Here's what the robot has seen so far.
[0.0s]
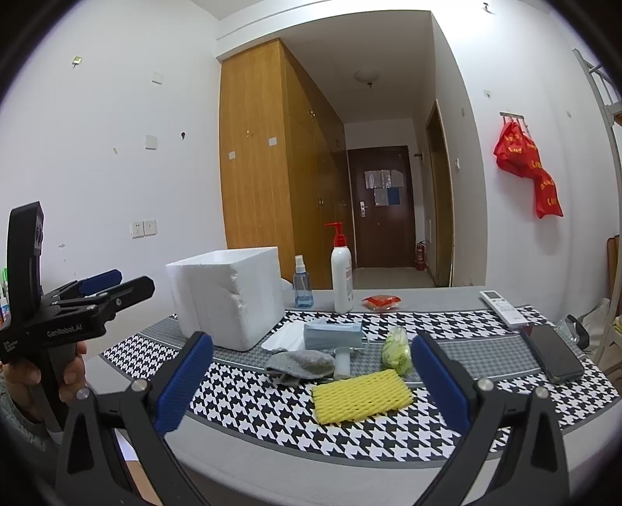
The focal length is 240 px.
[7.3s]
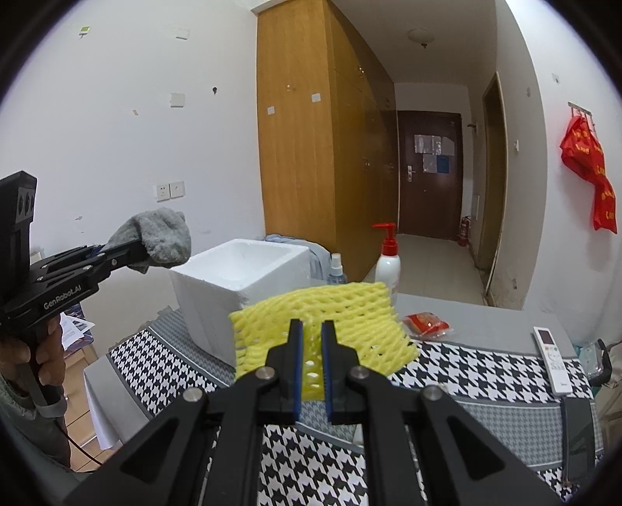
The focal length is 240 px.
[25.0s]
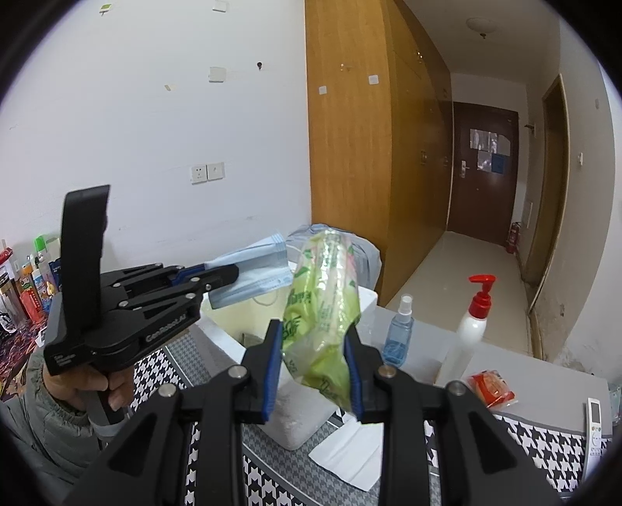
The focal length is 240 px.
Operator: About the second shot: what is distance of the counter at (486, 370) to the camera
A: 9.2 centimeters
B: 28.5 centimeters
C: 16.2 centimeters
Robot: B: 28.5 centimeters
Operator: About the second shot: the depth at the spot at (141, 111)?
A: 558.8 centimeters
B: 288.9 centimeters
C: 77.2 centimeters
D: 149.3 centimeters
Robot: C: 77.2 centimeters
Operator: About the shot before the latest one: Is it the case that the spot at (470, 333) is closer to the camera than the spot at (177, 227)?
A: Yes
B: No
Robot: B: No
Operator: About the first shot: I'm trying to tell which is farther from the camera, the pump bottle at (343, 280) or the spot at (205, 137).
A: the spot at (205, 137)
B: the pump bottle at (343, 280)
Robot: A: the spot at (205, 137)
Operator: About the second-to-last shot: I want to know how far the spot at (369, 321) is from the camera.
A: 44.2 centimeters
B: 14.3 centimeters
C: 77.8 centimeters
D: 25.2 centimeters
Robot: B: 14.3 centimeters
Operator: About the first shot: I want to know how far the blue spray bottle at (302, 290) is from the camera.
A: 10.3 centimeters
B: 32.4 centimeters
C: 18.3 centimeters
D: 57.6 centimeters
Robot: D: 57.6 centimeters
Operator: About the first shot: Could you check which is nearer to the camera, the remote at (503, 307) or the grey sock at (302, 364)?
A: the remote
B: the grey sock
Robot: B: the grey sock
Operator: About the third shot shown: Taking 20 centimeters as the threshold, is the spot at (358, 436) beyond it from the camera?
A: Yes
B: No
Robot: A: Yes
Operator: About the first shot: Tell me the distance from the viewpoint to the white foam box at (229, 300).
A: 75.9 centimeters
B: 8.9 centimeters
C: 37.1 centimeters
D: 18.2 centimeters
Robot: C: 37.1 centimeters
